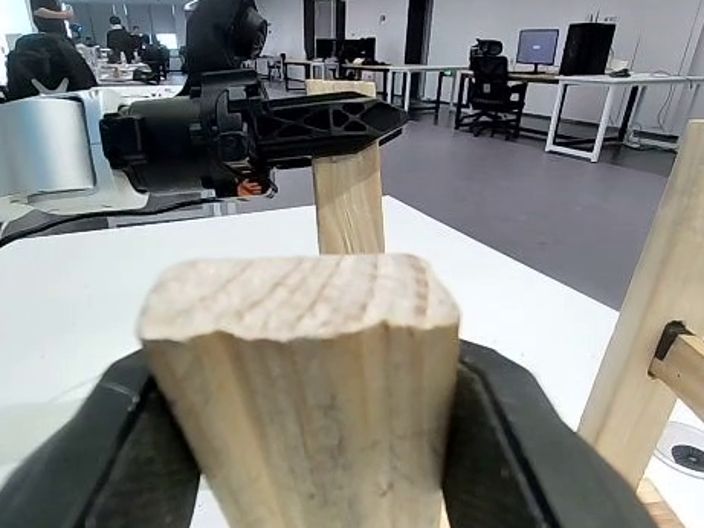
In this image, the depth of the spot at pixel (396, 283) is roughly 7.3 cm.
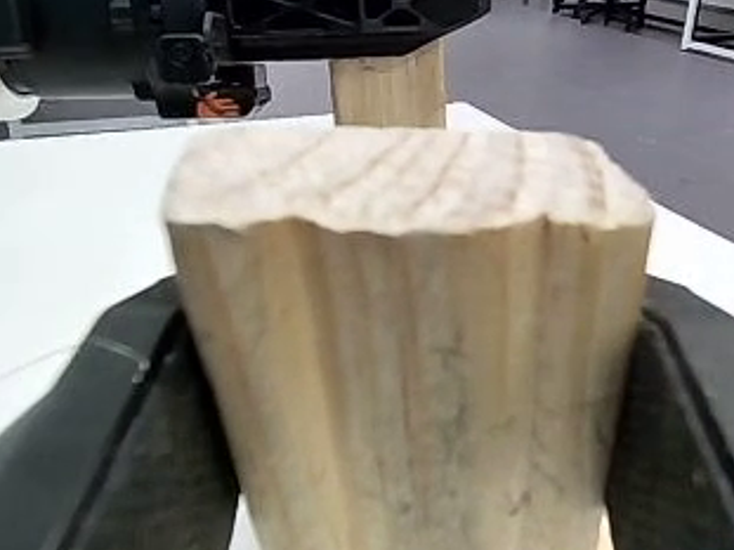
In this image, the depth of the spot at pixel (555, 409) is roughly 7.4 cm.
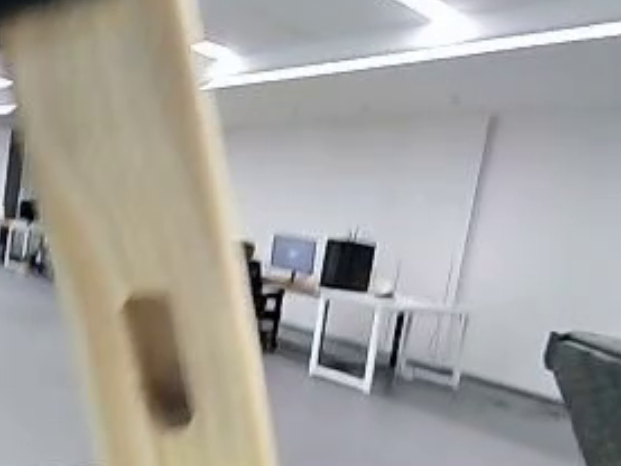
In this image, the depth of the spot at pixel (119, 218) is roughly 11.3 cm.
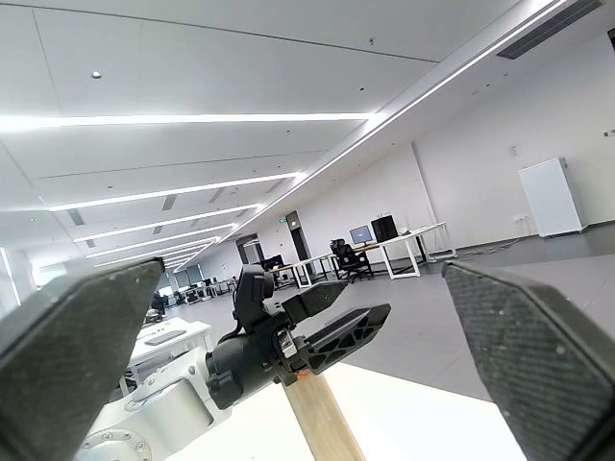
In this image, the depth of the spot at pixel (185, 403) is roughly 21.5 cm.
